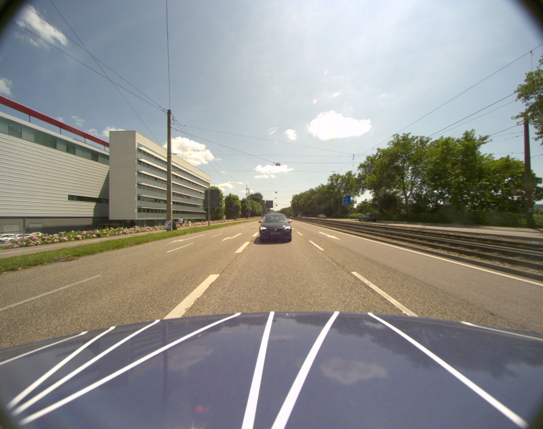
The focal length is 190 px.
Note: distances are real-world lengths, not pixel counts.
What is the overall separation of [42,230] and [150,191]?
2458 cm

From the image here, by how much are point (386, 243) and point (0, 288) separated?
1359 centimetres

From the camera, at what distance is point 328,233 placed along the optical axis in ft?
51.0

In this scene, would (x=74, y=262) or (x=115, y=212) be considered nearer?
(x=74, y=262)

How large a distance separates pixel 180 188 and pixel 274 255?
79.3m

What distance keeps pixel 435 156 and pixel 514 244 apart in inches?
873

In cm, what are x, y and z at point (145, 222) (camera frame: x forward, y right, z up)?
(5701, -3809, -186)

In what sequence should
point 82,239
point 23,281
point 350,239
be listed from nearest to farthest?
point 23,281 → point 350,239 → point 82,239

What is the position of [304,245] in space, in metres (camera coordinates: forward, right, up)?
(9.96, 1.66, -1.50)

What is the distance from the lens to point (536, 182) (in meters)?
27.0

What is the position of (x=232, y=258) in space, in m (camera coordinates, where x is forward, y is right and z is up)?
(7.51, -1.60, -1.63)

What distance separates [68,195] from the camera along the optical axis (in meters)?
51.2

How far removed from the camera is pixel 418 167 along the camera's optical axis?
106 ft

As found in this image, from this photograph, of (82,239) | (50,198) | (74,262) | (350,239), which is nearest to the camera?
(74,262)

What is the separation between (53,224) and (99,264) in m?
63.3

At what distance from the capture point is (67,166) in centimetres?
5092

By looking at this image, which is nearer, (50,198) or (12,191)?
(12,191)

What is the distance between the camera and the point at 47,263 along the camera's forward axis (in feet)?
23.2

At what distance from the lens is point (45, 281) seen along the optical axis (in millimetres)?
5420

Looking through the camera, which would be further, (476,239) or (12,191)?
(12,191)

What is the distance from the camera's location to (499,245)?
31.8ft

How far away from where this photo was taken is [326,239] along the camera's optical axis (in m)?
12.3

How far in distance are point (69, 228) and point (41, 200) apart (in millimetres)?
9421
